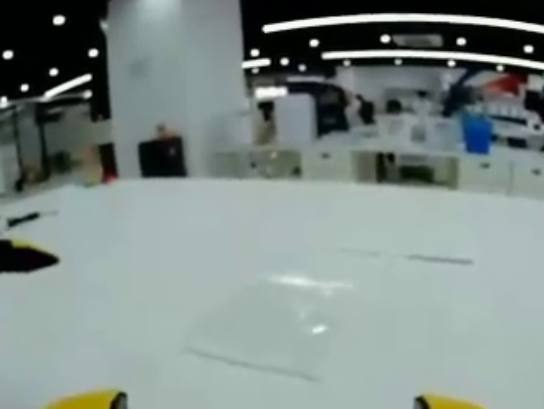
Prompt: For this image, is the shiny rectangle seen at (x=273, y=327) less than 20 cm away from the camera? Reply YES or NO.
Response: NO

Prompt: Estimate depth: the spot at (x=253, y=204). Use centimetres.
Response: 102.0 cm

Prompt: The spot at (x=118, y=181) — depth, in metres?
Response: 1.637 m

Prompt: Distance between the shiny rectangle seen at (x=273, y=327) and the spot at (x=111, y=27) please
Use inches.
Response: 124.1 in

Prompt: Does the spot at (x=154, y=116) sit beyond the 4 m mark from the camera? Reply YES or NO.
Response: NO

